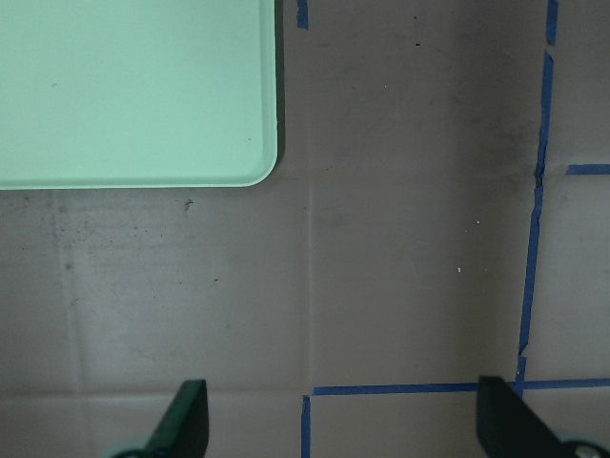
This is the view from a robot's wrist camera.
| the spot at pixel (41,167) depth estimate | 0.421 metres. |
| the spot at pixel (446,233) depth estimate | 0.450 metres. |
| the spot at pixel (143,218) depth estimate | 0.436 metres. |
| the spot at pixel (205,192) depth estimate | 0.433 metres. |
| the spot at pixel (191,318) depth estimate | 0.458 metres. |
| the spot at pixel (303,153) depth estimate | 0.429 metres. |
